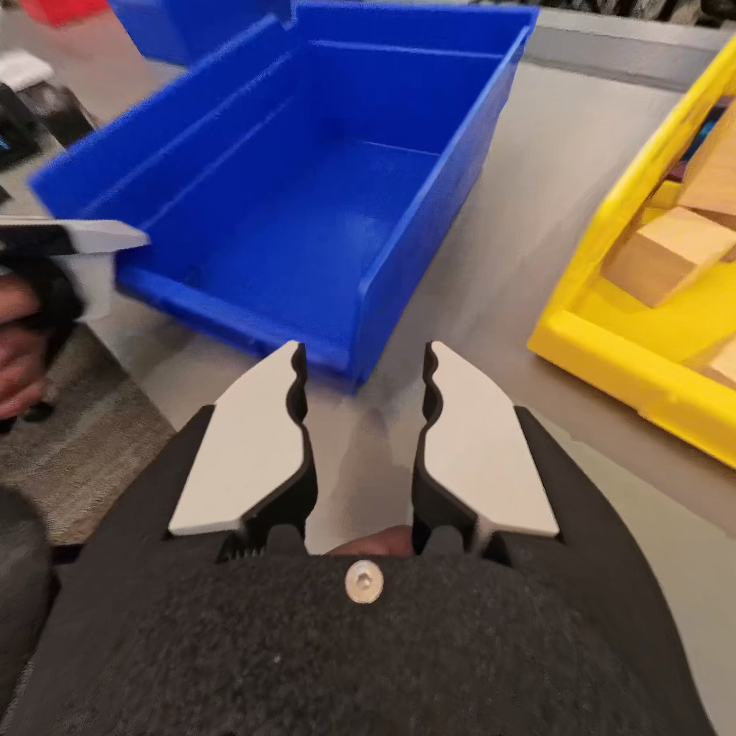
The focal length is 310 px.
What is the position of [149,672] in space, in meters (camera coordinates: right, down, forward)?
(-0.029, 0.040, 0.040)

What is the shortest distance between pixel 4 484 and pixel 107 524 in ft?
4.467

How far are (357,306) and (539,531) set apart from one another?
3.79 inches

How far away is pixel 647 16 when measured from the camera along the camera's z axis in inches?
70.57

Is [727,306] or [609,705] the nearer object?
[609,705]

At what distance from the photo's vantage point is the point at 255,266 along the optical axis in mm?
267

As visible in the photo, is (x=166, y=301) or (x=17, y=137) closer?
(x=166, y=301)

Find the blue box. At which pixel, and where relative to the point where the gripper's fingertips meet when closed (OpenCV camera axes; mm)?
(278, 219), offset (-84, -132, 150)

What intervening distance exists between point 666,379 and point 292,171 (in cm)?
35.3

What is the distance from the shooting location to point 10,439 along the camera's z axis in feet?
3.195

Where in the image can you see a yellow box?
[597, 350]

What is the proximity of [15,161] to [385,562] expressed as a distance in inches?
28.62

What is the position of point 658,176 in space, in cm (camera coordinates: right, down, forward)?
(18.4, -12.1, 19.5)

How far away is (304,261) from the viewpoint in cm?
26.4

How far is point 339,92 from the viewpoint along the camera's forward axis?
1.017ft

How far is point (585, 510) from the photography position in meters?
0.064

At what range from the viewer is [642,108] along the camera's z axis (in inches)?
12.88

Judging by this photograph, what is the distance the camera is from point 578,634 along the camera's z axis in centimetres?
4.4

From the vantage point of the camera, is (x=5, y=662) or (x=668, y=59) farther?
(x=668, y=59)
